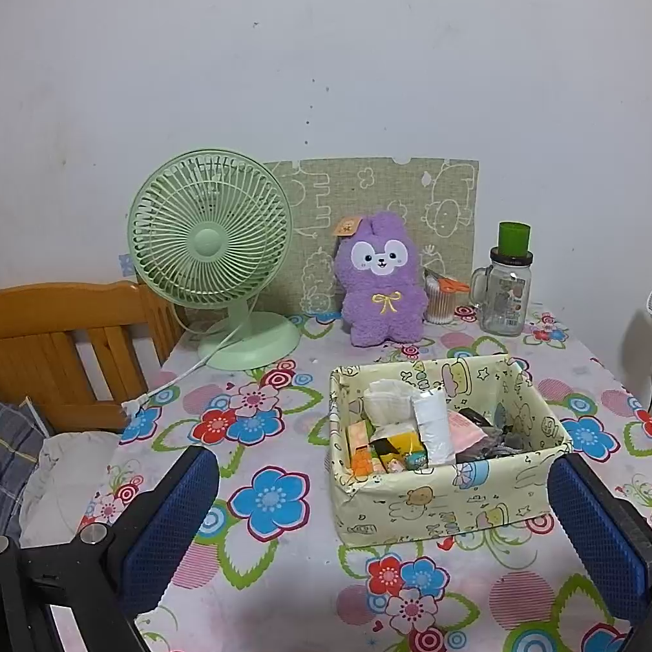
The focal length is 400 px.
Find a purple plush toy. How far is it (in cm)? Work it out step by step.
Location: (377, 262)
Edges: (369, 217), (390, 338)
Apparent span = sqrt((390 - 369)^2 + (338 - 217)^2) = 123 px
Real span ≈ 20.7 cm
Depth = focal length * real span / apparent span = 400 * 20.7 / 123 = 67.3 cm
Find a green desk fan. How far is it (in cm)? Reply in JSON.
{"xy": [209, 221], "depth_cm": 42.4}
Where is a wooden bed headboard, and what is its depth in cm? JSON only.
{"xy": [40, 355], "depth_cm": 65.9}
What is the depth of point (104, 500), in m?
0.33
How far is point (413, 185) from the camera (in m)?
0.66
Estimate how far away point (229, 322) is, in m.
0.60
